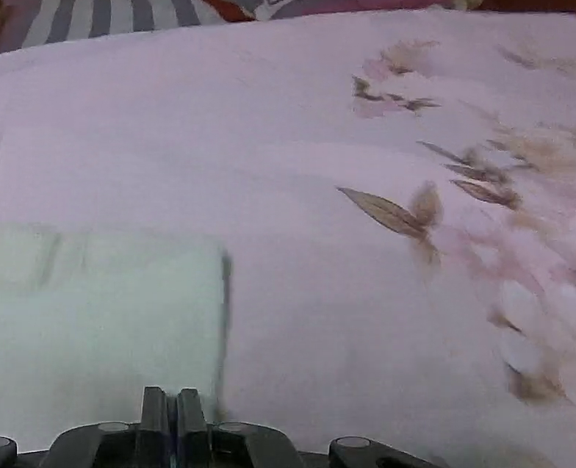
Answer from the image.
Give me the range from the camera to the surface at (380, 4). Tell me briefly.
Depth: 1062 mm.
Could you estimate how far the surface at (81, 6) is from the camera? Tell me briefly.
1236 mm, roughly.
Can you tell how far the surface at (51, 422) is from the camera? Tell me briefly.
I'd estimate 147 mm.
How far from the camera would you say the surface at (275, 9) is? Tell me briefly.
The surface at (275, 9) sits about 1095 mm away.
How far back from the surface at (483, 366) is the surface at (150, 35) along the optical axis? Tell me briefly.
188 mm behind.
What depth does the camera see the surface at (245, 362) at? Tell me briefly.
I'd say 179 mm.
